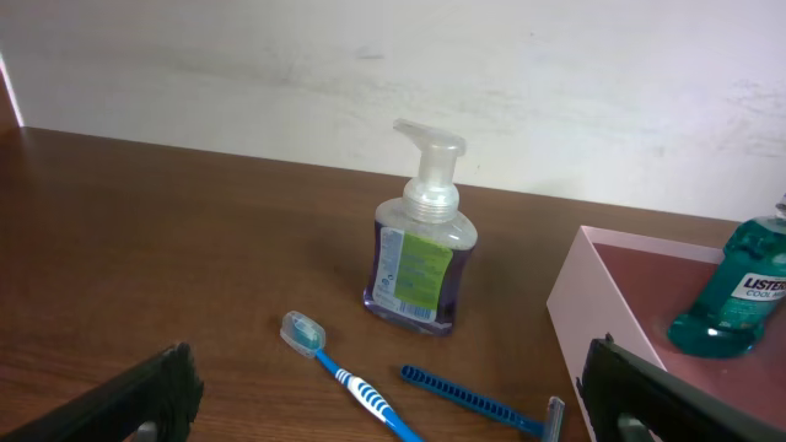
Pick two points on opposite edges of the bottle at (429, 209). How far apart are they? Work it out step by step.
Real size ~ 16.4 cm
Endpoints: (404, 326), (446, 131)
Size in the image = sqrt((446 - 404)**2 + (326 - 131)**2) = 199 px
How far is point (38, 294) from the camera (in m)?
0.32
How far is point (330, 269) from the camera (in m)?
0.40
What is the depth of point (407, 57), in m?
0.54
